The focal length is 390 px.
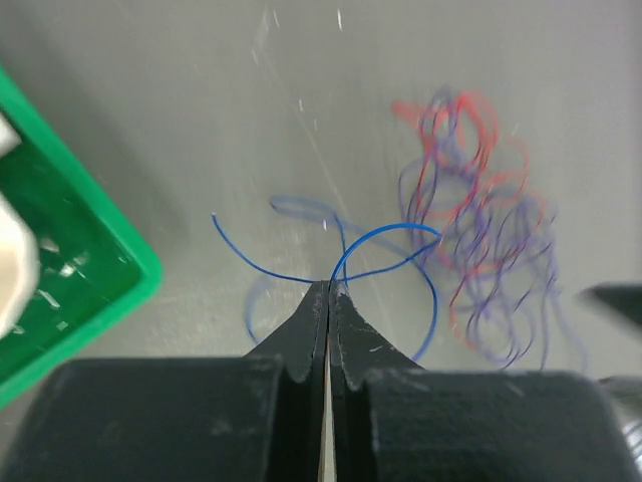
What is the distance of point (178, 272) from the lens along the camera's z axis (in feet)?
0.99

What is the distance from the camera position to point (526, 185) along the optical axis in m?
0.48

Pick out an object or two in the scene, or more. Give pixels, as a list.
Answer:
- blue cable (386, 233)

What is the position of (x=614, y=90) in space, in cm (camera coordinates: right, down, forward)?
(41.2, -21.5, 55.3)

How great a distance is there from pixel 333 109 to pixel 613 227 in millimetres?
481

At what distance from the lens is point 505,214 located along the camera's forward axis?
463mm

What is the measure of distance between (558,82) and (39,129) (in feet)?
1.81

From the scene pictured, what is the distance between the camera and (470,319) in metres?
0.45

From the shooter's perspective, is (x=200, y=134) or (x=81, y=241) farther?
(x=200, y=134)

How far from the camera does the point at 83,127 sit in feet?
0.88

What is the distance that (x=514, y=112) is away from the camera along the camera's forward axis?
1.509 ft

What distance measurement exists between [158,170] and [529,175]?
1.377 feet

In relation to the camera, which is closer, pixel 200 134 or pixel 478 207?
pixel 200 134

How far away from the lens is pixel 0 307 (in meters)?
0.16

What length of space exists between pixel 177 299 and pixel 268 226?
0.09 m

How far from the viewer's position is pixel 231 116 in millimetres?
313

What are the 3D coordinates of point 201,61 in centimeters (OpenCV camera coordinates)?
(-9.6, -13.8, 29.9)

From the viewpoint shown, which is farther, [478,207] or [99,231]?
[478,207]
